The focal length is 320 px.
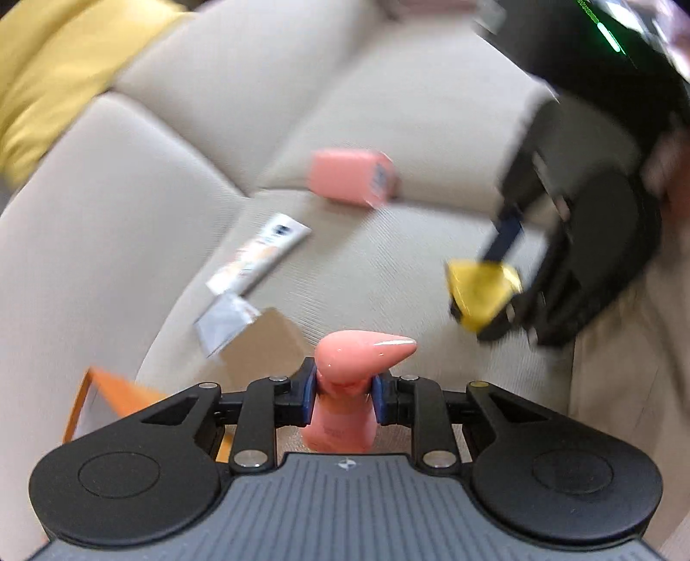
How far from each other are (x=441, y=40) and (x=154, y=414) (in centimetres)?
67.4

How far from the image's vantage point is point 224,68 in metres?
0.384

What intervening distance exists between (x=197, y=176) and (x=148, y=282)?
0.170 metres

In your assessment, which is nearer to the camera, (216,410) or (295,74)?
(216,410)

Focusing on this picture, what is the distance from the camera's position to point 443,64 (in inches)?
15.02

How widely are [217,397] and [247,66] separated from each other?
1.778ft

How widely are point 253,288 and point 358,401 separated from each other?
258 millimetres

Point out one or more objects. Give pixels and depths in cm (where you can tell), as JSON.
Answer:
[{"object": "pink pump bottle", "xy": [345, 389], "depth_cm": 11.8}, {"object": "brown box", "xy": [268, 341], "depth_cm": 24.4}, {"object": "yellow tape measure", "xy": [479, 298]}, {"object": "beige sofa cushion", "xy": [388, 268], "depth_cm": 29.4}, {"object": "white tube", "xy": [259, 255], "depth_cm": 35.8}, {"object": "pink can", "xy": [352, 177], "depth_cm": 32.6}]

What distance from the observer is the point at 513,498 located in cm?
4.6

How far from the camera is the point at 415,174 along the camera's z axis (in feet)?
1.031

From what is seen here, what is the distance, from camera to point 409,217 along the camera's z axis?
311 mm

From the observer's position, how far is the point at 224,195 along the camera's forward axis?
0.445 metres

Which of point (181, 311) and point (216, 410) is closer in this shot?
point (216, 410)

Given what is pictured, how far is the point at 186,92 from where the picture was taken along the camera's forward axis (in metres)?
0.360

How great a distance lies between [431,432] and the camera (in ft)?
0.239

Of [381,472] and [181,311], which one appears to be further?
[181,311]

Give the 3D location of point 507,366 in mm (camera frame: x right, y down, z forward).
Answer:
(119, 49, 211)

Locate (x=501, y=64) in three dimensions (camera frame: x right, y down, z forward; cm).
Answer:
(23.0, -35.1, 33.5)
